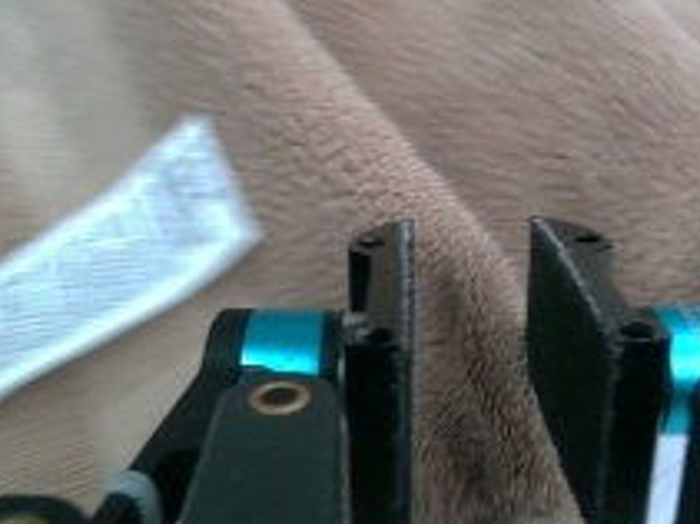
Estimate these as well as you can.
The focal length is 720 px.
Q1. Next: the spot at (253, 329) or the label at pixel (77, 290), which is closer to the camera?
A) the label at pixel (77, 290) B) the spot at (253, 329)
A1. B)

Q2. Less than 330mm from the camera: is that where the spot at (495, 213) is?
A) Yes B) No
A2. A)

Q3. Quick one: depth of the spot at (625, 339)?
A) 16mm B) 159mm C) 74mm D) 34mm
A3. C)

